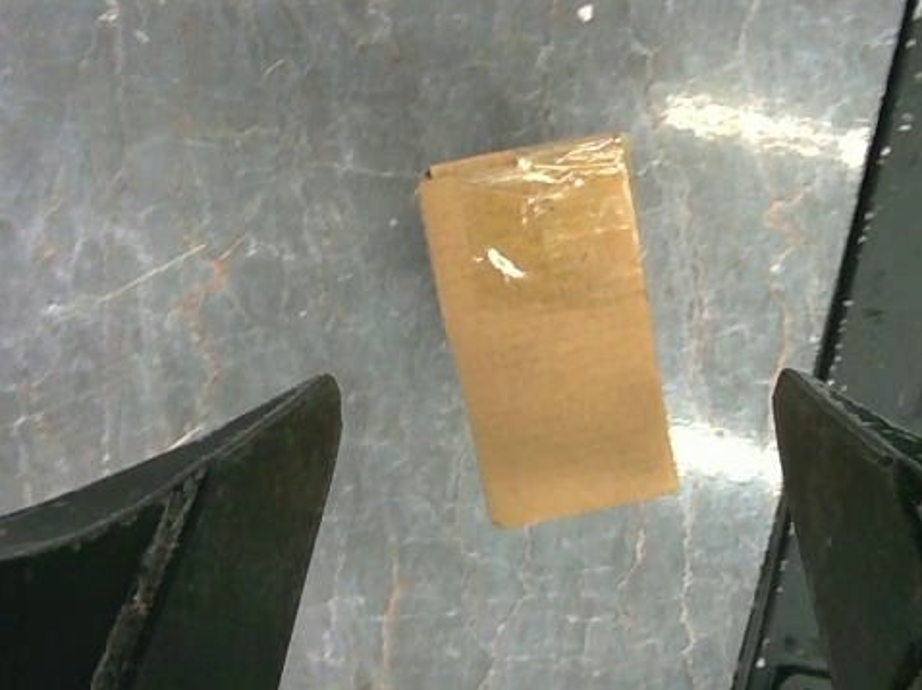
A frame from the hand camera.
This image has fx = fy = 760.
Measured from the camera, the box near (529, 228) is 184 mm away.
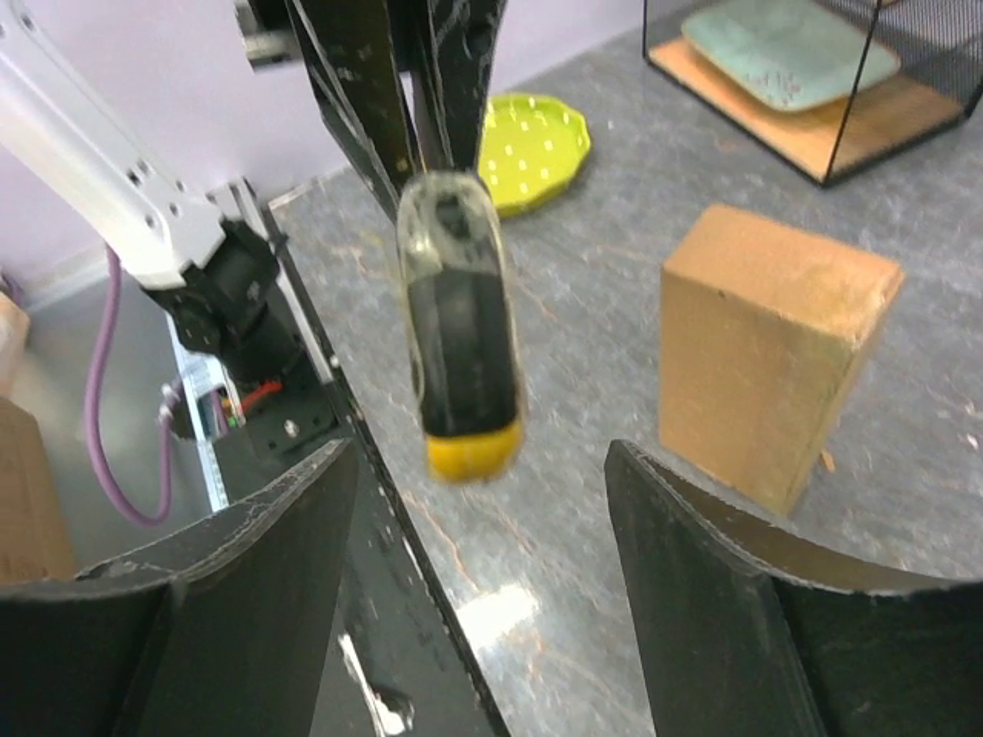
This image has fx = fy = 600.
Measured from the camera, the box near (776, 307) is 264 mm away.
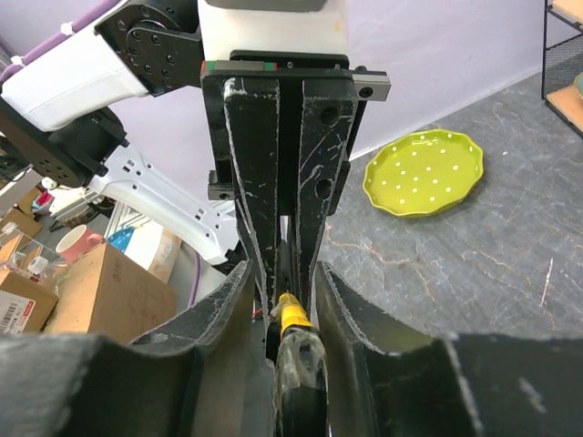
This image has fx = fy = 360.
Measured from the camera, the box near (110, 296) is 548 mm away.
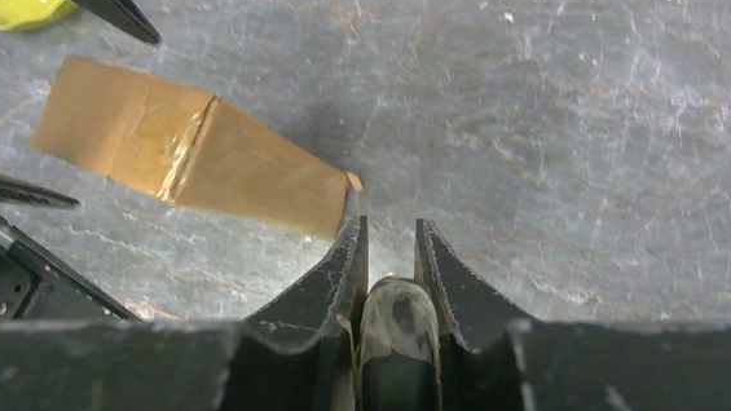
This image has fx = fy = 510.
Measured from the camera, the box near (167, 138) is 222 mm away.
